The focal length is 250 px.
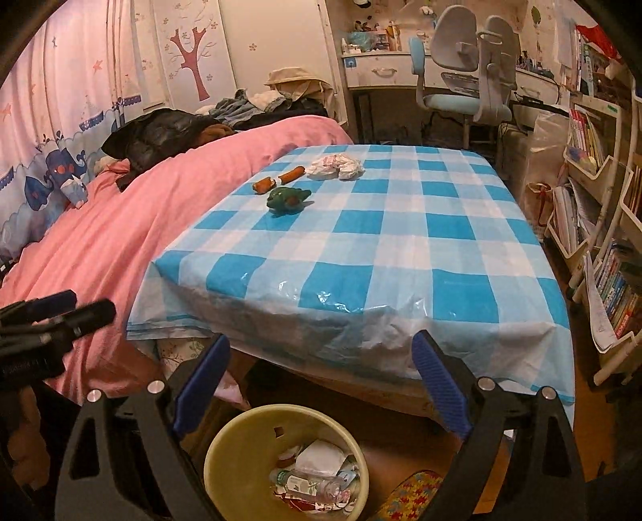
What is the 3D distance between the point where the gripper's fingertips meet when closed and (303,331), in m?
0.086

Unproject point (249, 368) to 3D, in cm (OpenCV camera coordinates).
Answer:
(-13.8, 19.3, 43.7)

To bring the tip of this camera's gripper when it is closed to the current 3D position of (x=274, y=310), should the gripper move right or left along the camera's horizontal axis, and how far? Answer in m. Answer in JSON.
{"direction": "left", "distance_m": 0.042}

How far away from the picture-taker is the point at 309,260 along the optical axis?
0.242 m

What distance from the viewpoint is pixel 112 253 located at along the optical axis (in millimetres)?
284

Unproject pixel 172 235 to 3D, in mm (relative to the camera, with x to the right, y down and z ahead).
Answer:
(-246, -56, 354)

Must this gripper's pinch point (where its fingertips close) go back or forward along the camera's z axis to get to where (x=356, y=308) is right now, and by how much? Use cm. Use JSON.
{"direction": "forward", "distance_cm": 5.8}

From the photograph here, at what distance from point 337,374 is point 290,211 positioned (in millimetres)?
223

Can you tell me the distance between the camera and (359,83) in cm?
102.0

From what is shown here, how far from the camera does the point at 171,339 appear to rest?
1.000 ft

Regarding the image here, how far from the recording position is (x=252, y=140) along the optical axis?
60.3cm

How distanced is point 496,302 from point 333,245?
168 mm

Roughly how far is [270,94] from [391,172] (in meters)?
0.931

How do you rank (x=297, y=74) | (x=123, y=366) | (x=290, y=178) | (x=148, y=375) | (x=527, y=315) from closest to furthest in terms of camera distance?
(x=527, y=315) < (x=123, y=366) < (x=148, y=375) < (x=290, y=178) < (x=297, y=74)

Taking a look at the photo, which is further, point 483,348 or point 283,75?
point 283,75

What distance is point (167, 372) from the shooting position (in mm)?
303

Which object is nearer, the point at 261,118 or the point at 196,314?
the point at 196,314

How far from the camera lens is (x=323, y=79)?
100.7cm

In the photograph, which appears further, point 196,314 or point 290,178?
point 290,178

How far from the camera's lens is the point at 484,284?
0.584 ft

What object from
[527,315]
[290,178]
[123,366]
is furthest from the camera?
[290,178]

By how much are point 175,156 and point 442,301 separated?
107.5cm

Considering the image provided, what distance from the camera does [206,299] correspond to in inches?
9.96

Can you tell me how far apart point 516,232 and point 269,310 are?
287 millimetres

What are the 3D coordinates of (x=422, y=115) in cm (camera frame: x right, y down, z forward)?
(71.1, -108.5, 138.3)

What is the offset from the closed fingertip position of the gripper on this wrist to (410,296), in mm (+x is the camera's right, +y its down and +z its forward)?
(69, -15, 55)

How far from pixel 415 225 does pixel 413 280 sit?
0.309ft
